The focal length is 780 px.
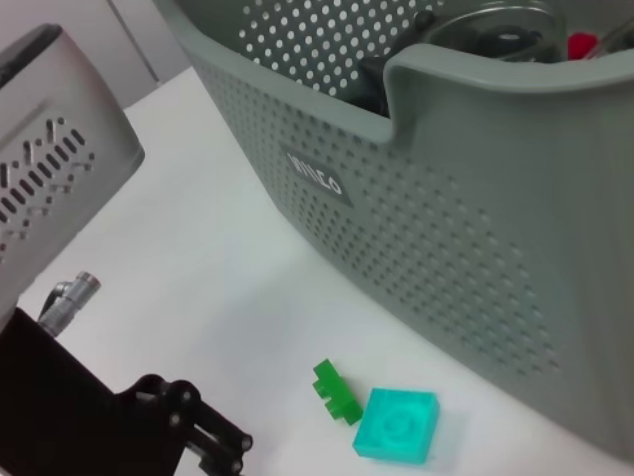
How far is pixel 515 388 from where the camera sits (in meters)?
0.335

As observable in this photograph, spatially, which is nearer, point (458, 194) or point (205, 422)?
point (458, 194)

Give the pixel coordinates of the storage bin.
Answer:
[492, 237]

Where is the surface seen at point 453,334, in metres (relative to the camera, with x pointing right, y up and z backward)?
(0.060, -0.043, -0.347)

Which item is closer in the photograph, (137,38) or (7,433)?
(7,433)

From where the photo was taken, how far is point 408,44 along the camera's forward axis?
50.8 cm

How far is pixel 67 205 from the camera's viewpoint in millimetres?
240

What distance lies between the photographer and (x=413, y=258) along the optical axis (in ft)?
1.055

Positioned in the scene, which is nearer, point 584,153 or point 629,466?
point 584,153

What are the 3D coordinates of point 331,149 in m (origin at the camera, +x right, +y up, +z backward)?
(0.006, 0.036, -0.313)

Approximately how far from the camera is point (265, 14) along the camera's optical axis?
1.635ft

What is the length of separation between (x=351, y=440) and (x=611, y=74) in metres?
0.246

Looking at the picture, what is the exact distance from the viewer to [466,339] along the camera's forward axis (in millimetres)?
339

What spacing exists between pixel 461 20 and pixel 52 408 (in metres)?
0.354

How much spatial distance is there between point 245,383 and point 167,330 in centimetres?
8.1

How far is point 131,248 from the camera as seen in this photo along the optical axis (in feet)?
1.852

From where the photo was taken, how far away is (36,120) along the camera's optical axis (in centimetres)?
22.8

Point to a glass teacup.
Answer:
(502, 26)

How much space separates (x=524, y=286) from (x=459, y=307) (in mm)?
59
